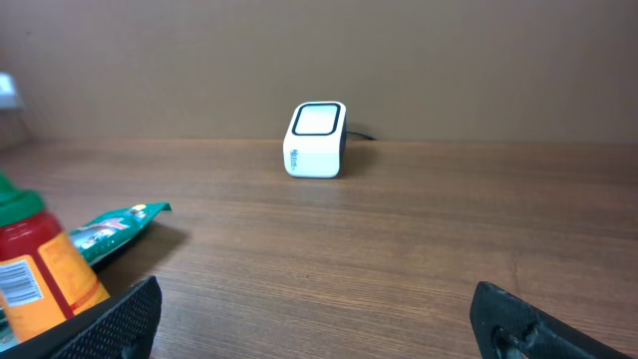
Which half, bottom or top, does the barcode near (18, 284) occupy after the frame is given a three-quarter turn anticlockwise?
Top
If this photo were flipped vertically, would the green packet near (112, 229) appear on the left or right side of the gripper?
Left
